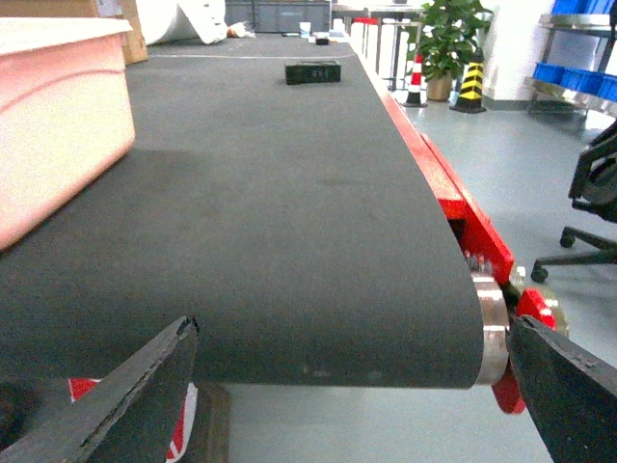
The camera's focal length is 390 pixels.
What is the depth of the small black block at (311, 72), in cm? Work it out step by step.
Actual size ~ 14.1 cm
Edge pixels: (285, 74), (341, 70)
Size in the image = sqrt((341 - 285)**2 + (74 - 70)**2) = 56 px
Depth = focal length * actual size / size in the image = 390 * 14.1 / 56 = 98.2 cm
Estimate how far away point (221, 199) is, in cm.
38.6
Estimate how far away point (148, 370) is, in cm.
7.9
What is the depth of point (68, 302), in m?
0.274
